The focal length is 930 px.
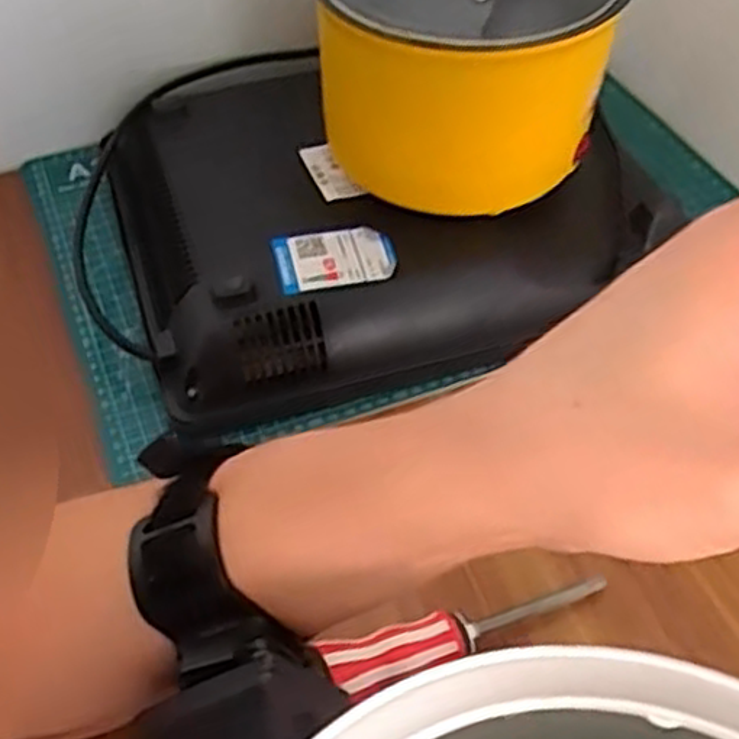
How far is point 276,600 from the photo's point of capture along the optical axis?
11.57 inches

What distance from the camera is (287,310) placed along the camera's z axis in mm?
509

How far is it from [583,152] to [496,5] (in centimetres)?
11.5

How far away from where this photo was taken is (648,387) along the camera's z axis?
0.22m

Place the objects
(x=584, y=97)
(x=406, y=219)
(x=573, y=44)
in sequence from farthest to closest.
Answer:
(x=406, y=219)
(x=584, y=97)
(x=573, y=44)

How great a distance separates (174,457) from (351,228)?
27.3 centimetres

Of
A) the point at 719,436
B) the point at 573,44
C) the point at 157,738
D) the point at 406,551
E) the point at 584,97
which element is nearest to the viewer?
the point at 719,436

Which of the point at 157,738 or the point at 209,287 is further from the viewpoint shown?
the point at 209,287

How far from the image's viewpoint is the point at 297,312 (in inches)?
20.15

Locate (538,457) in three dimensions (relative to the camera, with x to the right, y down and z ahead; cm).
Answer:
(3.9, 2.0, 22.5)

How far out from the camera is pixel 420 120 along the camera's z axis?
1.596ft

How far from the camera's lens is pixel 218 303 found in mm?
504

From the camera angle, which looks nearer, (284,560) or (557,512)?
(557,512)

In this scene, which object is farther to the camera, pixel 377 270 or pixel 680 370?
pixel 377 270

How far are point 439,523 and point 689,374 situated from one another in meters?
0.08

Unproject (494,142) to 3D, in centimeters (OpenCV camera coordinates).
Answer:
(6.6, -12.1, 49.8)

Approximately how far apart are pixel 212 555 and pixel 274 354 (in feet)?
0.75

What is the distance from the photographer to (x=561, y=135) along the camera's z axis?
1.695 feet

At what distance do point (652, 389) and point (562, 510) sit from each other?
3.5 cm

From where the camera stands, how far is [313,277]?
1.708ft

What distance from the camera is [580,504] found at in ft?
0.73

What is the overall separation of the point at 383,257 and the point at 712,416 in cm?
33.7

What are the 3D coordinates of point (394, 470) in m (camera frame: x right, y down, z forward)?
(0.006, 0.027, 0.254)
